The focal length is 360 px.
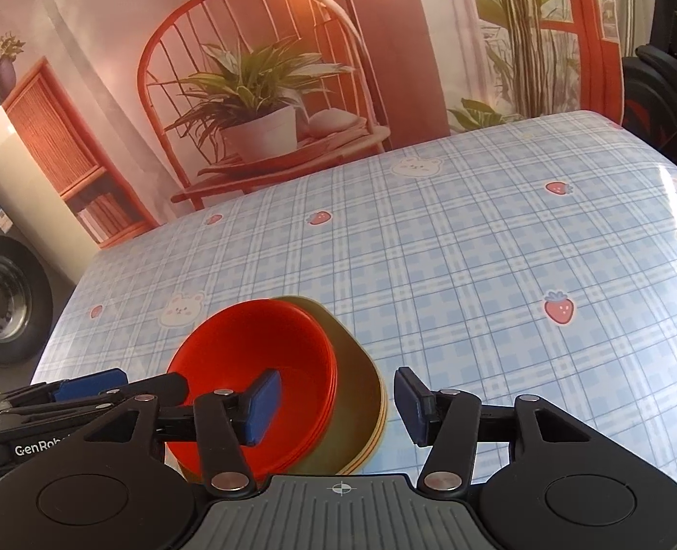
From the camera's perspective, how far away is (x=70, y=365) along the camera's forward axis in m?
0.39

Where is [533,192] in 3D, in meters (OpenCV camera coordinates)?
(0.206, -0.089, 0.338)

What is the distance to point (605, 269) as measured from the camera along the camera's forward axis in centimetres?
24.7

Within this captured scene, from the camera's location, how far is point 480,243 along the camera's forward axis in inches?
12.37

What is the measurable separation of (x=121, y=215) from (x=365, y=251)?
659 mm

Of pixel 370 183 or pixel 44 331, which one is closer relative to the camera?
pixel 370 183

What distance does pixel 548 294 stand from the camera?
0.833ft

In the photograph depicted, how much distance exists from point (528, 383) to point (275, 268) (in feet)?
0.89

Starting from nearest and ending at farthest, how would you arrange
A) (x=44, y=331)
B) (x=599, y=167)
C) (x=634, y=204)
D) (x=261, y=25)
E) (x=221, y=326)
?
(x=221, y=326) → (x=634, y=204) → (x=599, y=167) → (x=261, y=25) → (x=44, y=331)

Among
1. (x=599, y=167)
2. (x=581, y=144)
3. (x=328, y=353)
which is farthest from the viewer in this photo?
(x=581, y=144)

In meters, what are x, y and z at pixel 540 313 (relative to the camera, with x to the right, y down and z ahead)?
(0.154, 0.028, 0.246)

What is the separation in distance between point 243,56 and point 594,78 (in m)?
0.65

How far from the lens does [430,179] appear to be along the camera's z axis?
407 millimetres

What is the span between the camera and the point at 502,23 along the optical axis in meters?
0.46

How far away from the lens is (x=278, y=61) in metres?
0.52

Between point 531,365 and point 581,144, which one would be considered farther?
point 581,144

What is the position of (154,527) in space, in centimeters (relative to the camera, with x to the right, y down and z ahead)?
(-2.8, 3.8, 4.0)

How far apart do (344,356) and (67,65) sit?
2.417ft

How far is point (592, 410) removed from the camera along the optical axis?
182 mm

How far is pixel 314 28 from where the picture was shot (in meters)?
0.49

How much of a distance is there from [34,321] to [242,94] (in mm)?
1220

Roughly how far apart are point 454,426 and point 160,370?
33.8 cm
